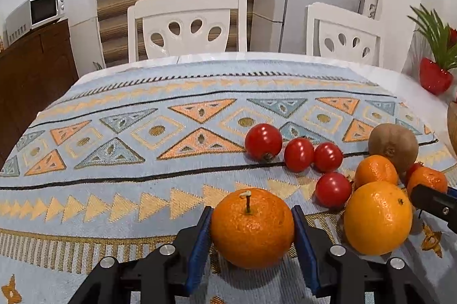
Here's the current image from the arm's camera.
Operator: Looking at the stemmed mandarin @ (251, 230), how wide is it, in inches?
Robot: Maybe 1.7 inches.
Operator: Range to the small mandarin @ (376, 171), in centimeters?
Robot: It's about 15.5 centimeters away.
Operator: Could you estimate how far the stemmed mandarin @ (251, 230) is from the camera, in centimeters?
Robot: Estimated at 9.3 centimeters.
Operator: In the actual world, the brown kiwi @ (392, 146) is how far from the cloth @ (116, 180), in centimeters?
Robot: About 26.6 centimeters, straight-line.
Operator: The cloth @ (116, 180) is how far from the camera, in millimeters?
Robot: Around 159 millimeters.
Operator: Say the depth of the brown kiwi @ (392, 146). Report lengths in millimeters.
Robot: It's roughly 174 millimeters from the lens.
